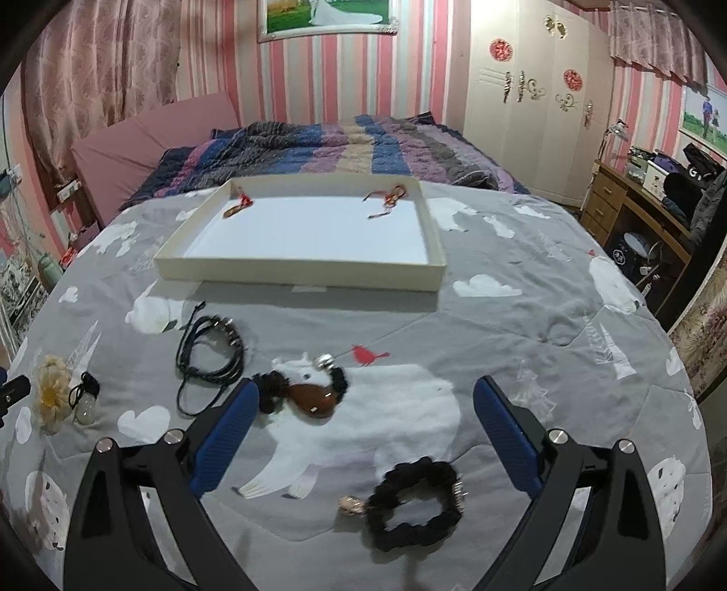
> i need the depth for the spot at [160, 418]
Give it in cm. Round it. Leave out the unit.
17
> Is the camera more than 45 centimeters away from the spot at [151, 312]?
No
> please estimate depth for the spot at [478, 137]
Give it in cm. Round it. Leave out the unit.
195
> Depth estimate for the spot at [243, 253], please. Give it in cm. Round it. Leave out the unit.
32
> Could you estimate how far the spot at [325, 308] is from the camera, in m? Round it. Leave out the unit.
0.26
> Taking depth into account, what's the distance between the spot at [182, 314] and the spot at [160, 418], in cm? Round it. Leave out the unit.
12
